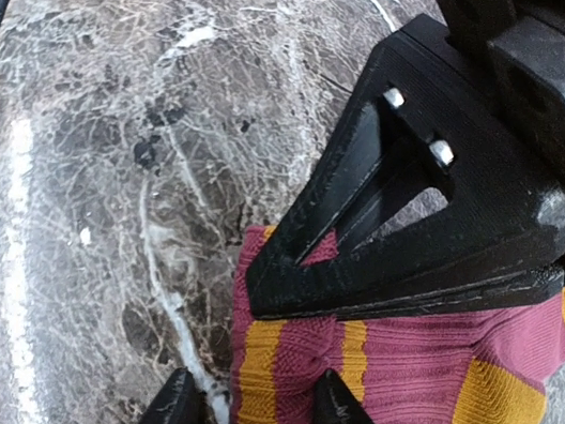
For this image, determine the depth of the striped sock at pixel (393, 368). Use cm. 11.6 cm
Does the point at (257, 258) sit beyond the 7 cm mark from the camera? Yes or no? yes
How much distance separates the camera from the point at (521, 363)? Use cm. 14.4 cm
Quick one: the point at (222, 46) or the point at (48, 376), which is farther out from the camera? the point at (222, 46)
whether the point at (352, 186) is farther from the viewer than the point at (225, 217)
Yes or no? no
Need depth of the point at (379, 209) from the camera. Use cm. 10.6 cm
How far is the striped sock at pixel (393, 368) to the point at (225, 217)? Use cm. 7.8 cm
What distance is there between the point at (352, 186) and the point at (48, 376)? Use cm. 9.8 cm
